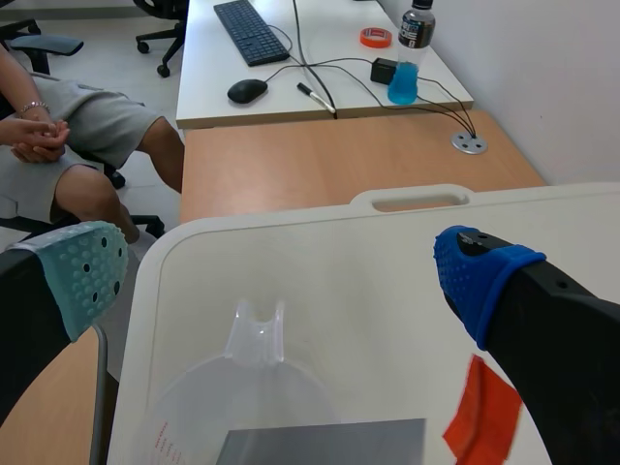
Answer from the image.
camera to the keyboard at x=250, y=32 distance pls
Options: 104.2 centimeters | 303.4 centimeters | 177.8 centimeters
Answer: 104.2 centimeters
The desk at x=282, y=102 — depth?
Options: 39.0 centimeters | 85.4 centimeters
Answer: 85.4 centimeters
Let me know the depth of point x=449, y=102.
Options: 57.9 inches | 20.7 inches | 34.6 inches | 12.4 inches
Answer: 34.6 inches
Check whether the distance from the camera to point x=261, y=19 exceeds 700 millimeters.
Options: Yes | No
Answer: Yes
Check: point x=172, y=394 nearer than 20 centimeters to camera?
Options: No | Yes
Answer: No
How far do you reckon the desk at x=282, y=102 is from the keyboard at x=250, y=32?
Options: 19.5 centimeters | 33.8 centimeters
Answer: 33.8 centimeters
